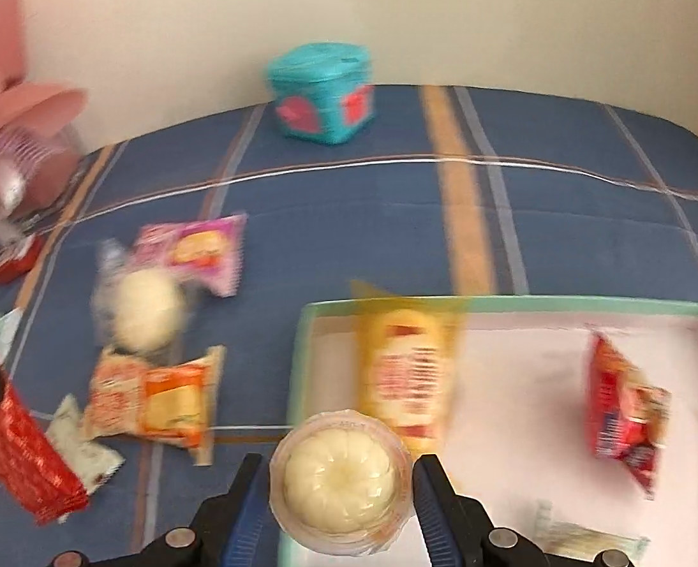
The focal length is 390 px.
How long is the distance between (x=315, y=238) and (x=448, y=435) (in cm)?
16.8

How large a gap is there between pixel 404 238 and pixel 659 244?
226mm

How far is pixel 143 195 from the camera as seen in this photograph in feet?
1.201

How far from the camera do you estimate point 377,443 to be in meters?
0.108

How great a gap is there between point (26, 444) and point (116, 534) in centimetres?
11.2

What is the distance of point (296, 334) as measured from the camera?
9.69 inches

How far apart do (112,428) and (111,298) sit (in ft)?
0.289

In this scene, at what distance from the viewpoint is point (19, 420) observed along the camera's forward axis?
0.368 feet

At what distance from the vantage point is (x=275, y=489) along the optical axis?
4.17 inches

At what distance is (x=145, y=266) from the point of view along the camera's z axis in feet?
0.837

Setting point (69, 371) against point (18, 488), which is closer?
point (18, 488)

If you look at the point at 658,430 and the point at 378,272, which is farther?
the point at 378,272

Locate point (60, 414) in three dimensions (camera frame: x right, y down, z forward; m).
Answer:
(-0.219, 0.088, 0.226)

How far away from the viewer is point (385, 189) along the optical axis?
315mm

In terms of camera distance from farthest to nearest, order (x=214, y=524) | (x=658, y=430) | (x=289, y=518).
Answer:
(x=658, y=430) → (x=289, y=518) → (x=214, y=524)

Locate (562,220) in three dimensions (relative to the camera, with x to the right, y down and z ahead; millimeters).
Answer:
(169, -57, 280)

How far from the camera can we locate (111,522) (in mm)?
181

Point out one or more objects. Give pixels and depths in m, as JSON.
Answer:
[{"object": "yellow packet", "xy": [406, 370], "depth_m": 0.171}, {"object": "small red packet", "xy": [623, 415], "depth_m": 0.145}, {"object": "teal box", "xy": [320, 93], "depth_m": 0.318}, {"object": "white sachet", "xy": [81, 453], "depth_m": 0.197}, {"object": "small pale packet", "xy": [585, 539], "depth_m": 0.135}, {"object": "pink packet", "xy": [196, 249], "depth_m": 0.262}]
